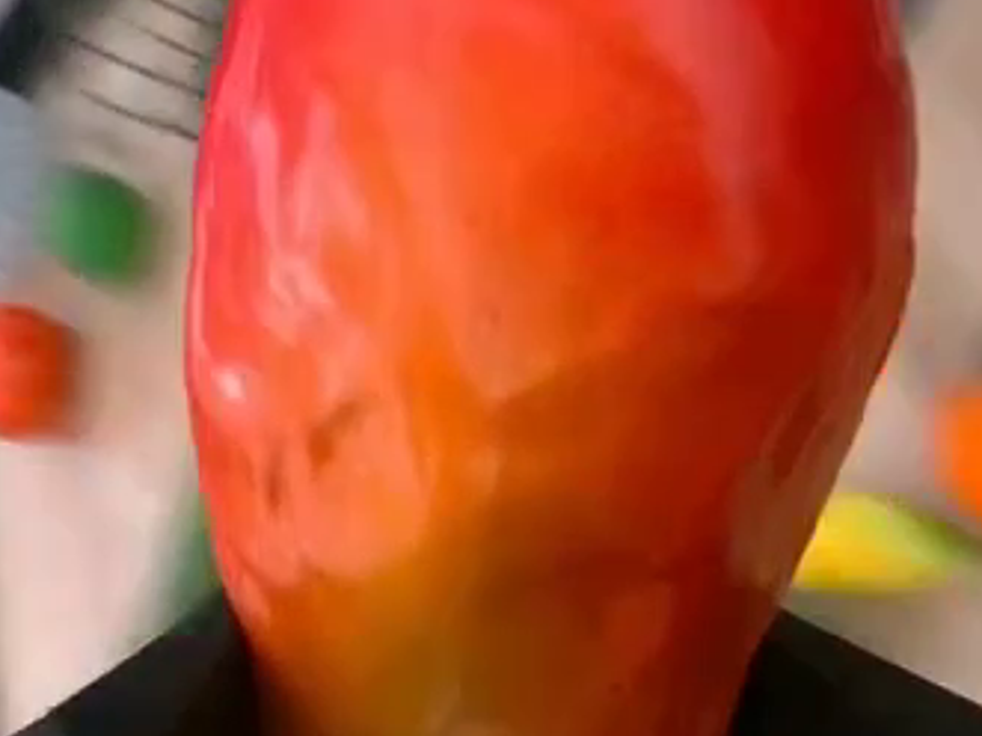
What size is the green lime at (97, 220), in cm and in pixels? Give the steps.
Physical span ≈ 5.4 cm
Edges: (97, 173), (97, 277)
Apparent span = 277 − 173 = 104 px
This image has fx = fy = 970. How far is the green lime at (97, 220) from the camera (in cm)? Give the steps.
Distance = focal length × physical span ÷ apparent span = 970 × 5.4 ÷ 104 = 50.4 cm
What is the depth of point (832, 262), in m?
0.064
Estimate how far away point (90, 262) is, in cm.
50.7
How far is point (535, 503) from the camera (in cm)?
6.9
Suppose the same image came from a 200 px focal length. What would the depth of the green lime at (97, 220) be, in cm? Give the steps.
Distance = focal length × physical span ÷ apparent span = 200 × 5.4 ÷ 104 = 10.4 cm
